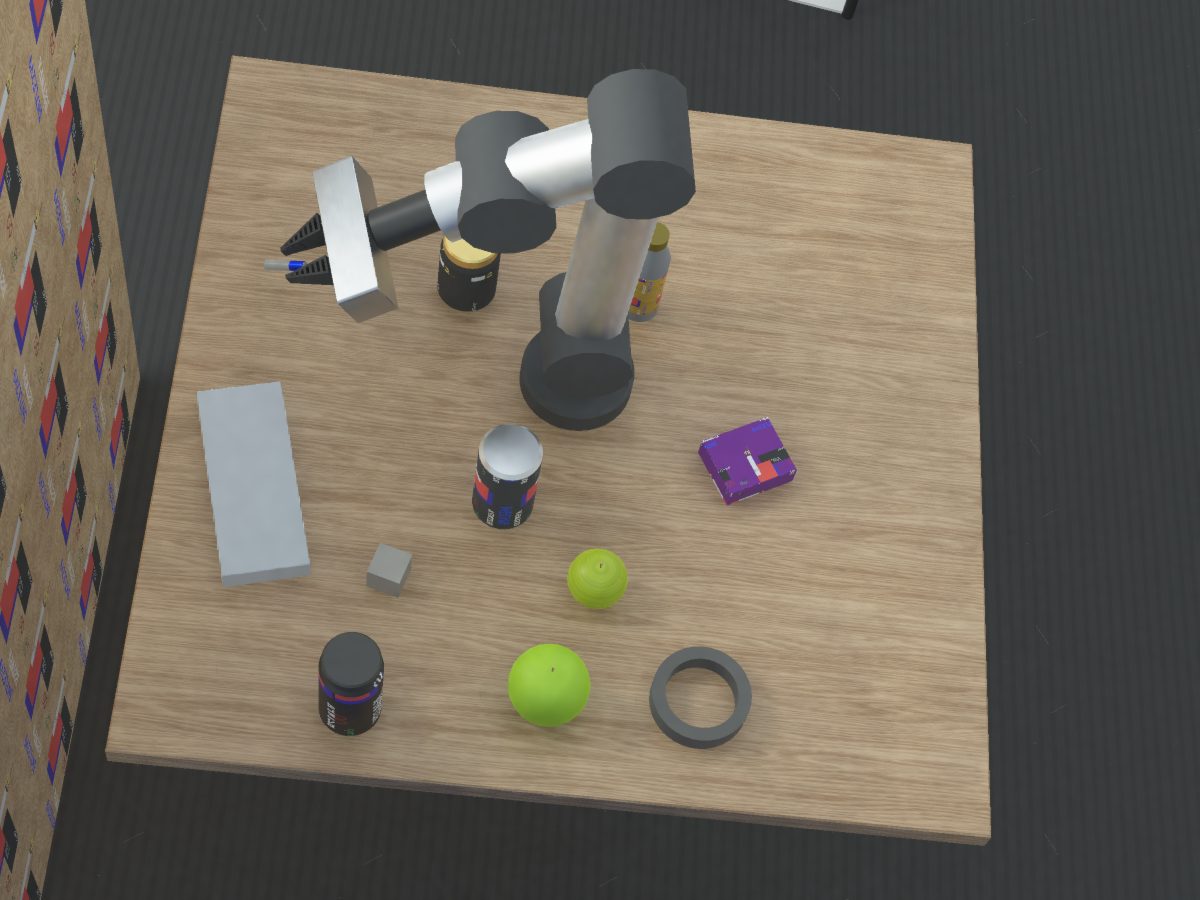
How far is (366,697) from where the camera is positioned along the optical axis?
208.4 centimetres

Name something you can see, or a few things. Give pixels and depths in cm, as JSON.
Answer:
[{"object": "cube", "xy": [389, 570], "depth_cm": 222.1}, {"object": "box", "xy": [252, 484], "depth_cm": 225.8}]

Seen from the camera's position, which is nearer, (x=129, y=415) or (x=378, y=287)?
(x=378, y=287)

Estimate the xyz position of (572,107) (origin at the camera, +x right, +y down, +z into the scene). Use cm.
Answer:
(-3.3, -40.9, 257.5)

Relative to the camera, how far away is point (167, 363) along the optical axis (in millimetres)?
3280

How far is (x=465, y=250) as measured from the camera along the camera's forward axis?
7.671ft

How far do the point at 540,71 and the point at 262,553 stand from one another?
160.8 cm

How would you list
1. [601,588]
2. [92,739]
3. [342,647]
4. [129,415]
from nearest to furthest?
[342,647], [601,588], [92,739], [129,415]

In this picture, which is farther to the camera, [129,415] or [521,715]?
[129,415]

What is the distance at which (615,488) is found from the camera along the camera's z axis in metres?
2.337

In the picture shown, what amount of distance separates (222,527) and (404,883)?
0.883 metres

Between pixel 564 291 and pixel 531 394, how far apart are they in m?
0.168

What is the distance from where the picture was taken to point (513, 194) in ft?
6.699

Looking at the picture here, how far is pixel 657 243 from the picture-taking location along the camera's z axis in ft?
7.611

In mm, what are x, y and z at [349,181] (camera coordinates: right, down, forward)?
(-248, -266, 2132)

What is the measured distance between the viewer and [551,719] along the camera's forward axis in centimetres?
215.1

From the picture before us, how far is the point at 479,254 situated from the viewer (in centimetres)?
233.8

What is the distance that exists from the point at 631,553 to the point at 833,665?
0.802ft
